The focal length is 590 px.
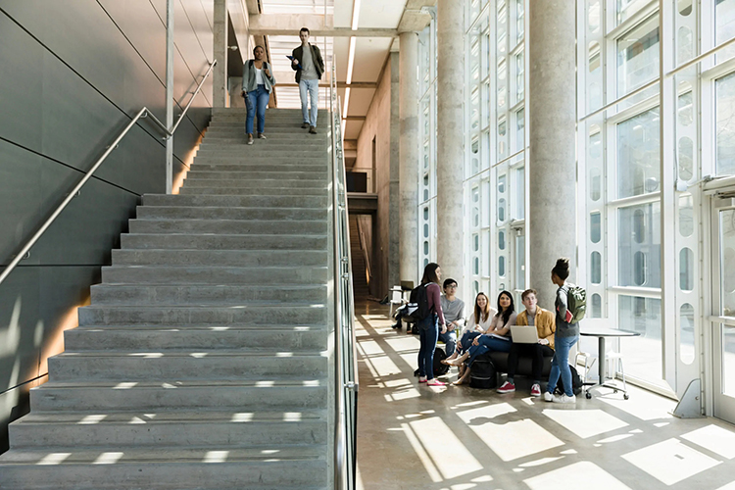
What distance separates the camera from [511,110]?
11.0 meters

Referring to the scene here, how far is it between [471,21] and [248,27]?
741 centimetres

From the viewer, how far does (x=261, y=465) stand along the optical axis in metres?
3.41

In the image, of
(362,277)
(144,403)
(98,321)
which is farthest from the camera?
(362,277)

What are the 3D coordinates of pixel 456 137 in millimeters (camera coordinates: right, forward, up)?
(1842, 12305, 2229)

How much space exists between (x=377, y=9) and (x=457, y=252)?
8.71 meters

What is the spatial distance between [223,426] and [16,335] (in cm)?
144

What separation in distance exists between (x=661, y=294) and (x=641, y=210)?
1.44 meters

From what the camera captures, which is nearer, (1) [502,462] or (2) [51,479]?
(2) [51,479]

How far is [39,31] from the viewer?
13.2 ft

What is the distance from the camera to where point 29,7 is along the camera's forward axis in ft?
12.7

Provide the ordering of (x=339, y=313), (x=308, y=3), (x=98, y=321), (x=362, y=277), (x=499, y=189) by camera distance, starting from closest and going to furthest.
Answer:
(x=339, y=313) → (x=98, y=321) → (x=499, y=189) → (x=308, y=3) → (x=362, y=277)

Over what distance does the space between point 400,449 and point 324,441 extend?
1.38 meters

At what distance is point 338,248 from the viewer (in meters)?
4.24

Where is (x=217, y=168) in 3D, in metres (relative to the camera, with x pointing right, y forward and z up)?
(-2.03, 8.00, 1.04)

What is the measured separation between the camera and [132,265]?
5.42 m

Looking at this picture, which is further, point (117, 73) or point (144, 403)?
point (117, 73)

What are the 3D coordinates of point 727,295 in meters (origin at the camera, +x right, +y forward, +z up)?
(3.46, 5.68, -0.48)

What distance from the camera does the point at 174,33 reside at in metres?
7.67

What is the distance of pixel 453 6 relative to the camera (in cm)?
1232

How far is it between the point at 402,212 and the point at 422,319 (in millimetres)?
10903

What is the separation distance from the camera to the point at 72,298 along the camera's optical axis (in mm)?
4613

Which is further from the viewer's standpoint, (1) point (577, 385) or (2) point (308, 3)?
(2) point (308, 3)
